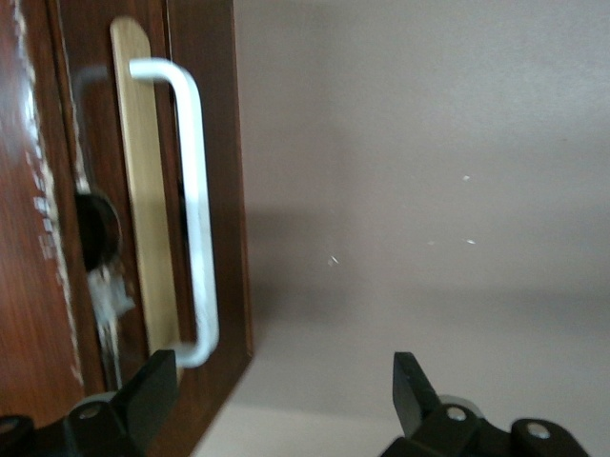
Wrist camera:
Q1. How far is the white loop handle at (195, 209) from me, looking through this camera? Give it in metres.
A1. The z-distance from the camera to the white loop handle at (195, 209) is 0.187 metres.

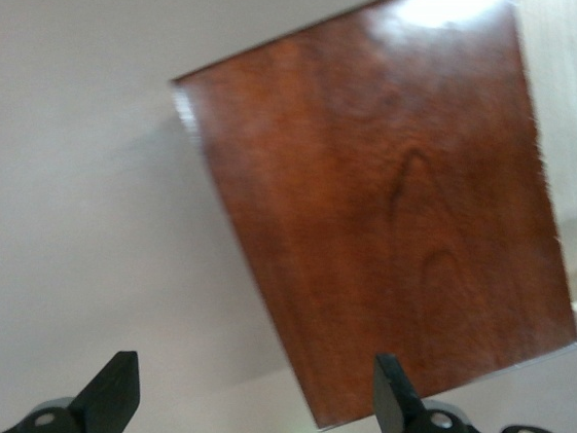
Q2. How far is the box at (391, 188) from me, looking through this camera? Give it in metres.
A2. The z-distance from the camera to the box at (391, 188) is 0.325 metres.

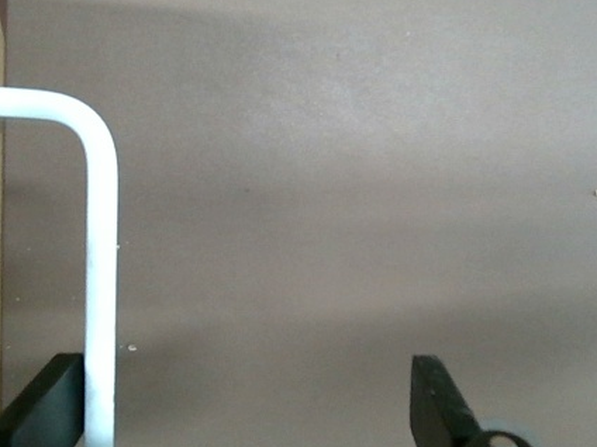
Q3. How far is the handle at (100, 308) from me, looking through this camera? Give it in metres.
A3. The z-distance from the camera to the handle at (100, 308) is 0.133 metres.

